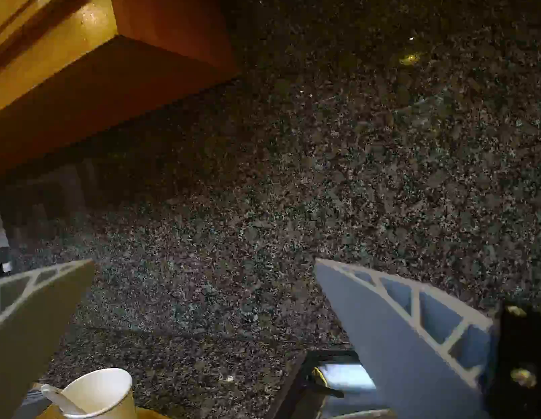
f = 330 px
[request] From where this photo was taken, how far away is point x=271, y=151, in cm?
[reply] 51.7 centimetres
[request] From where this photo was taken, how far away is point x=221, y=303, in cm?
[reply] 61.2 centimetres
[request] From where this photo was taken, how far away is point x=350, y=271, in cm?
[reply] 9.7 centimetres
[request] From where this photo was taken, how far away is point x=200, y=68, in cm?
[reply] 41.0 centimetres
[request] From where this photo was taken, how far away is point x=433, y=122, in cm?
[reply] 44.0 centimetres
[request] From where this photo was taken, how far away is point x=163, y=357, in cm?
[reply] 59.9 centimetres
